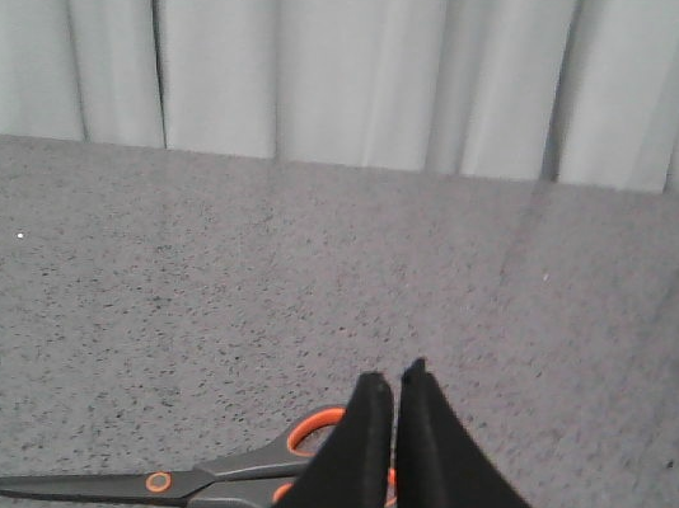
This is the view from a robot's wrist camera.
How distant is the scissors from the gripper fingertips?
~22.5 centimeters

